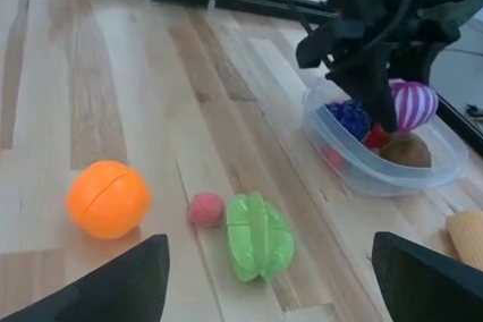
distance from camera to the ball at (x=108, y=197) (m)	0.230
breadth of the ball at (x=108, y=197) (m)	0.048
